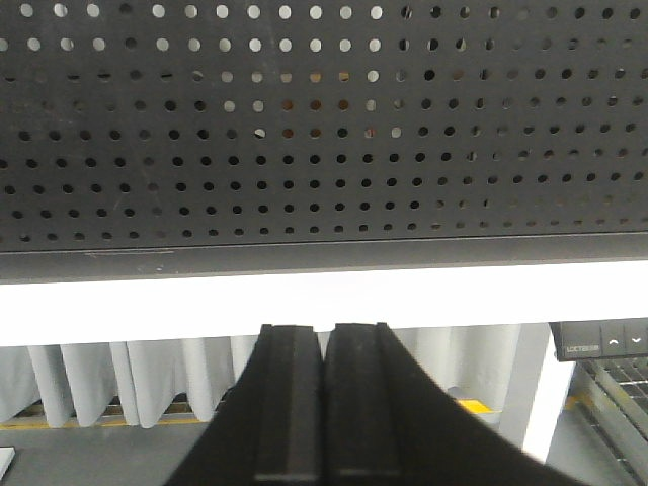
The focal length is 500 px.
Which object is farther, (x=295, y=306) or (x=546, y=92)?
(x=295, y=306)

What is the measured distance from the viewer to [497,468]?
0.062 metres

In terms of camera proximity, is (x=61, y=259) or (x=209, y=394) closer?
(x=61, y=259)

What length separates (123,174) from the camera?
295 mm

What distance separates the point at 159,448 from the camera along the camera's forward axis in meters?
1.225

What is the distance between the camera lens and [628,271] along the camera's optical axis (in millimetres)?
350

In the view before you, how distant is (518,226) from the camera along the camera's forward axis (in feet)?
1.097

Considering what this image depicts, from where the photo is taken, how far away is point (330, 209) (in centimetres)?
31.7

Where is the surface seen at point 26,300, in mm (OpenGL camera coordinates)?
(-186, -46, -318)

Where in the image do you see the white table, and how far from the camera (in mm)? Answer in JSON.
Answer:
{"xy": [304, 294], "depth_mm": 331}

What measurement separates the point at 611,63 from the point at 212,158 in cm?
23.5

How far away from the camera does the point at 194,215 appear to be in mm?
310

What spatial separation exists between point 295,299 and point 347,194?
0.077 metres

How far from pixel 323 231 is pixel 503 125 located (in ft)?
0.415

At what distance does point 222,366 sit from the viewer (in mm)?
1267

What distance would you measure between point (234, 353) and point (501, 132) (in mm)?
999

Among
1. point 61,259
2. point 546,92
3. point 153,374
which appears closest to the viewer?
point 546,92

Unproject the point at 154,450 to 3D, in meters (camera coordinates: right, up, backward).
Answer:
(-0.407, -0.537, -1.218)
